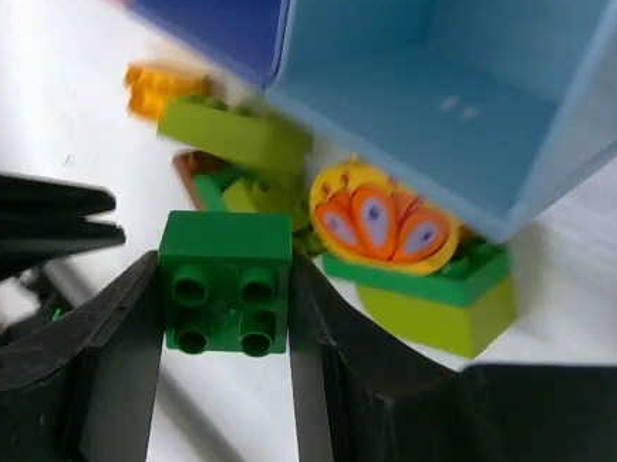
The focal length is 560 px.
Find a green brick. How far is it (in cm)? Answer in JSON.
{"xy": [225, 260], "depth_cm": 12.9}
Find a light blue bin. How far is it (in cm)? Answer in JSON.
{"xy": [489, 19], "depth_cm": 17.3}
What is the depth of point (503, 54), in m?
0.17
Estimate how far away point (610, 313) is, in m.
0.17
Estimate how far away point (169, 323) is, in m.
0.14
